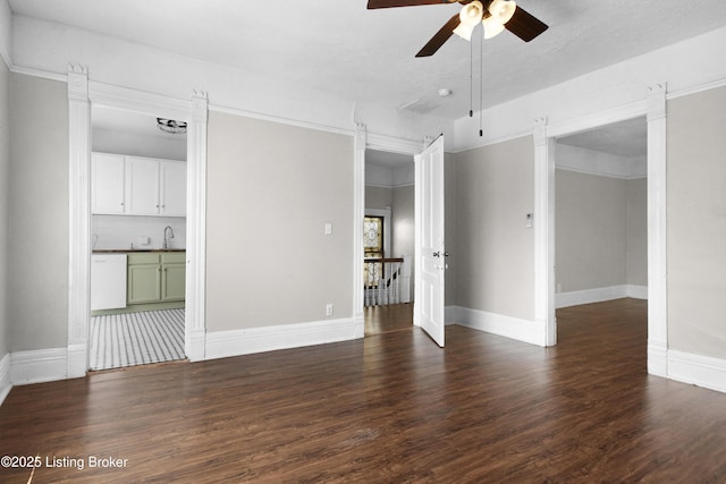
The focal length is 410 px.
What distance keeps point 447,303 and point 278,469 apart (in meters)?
4.07

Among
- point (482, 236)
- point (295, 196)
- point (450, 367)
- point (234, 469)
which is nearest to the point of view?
point (234, 469)

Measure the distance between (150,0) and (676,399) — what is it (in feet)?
16.0

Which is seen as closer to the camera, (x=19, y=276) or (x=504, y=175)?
(x=19, y=276)

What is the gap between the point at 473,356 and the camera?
414 centimetres

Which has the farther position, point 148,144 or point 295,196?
point 148,144

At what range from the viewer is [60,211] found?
338cm

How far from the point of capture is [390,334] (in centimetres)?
507

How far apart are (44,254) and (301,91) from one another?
289 centimetres

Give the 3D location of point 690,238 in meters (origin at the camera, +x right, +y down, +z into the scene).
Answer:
(2.76, -0.03, 3.42)

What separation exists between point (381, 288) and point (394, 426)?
4.95m

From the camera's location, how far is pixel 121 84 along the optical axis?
3.62 metres

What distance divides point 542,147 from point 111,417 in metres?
4.75

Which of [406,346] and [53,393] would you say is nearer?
[53,393]

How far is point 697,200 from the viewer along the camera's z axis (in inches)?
133

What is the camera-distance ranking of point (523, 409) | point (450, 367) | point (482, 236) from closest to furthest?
point (523, 409)
point (450, 367)
point (482, 236)

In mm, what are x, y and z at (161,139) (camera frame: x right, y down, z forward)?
(-3582, -1816, 7219)

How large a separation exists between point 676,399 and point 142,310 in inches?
272

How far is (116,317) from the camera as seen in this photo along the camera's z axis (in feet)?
20.0

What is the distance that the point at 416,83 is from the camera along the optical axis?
14.6 ft

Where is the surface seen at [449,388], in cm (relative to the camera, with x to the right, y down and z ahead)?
(69, 117, 323)

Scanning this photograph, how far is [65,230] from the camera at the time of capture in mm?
3393

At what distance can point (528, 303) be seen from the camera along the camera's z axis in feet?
15.9
